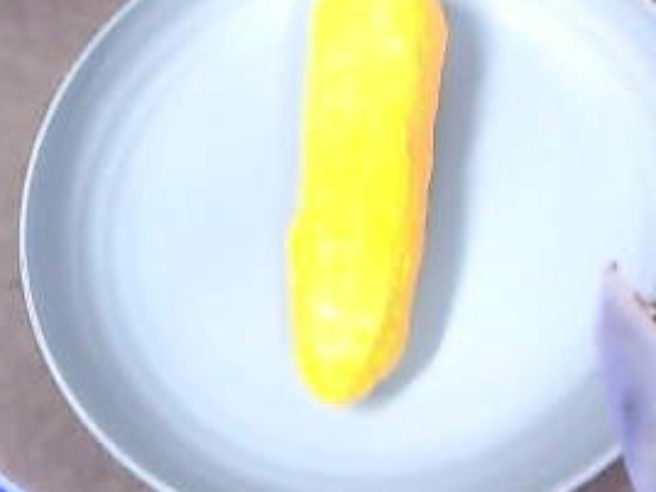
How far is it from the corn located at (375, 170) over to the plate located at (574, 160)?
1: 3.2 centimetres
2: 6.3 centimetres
2
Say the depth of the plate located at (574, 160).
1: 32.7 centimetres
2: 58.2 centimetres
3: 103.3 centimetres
1
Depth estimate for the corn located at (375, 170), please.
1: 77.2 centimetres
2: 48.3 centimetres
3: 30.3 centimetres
3
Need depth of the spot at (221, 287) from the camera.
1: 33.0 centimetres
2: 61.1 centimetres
1
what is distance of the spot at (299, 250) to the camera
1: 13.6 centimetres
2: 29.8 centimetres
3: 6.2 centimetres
2
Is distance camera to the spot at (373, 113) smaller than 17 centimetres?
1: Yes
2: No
2
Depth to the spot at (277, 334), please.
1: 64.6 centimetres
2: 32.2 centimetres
2
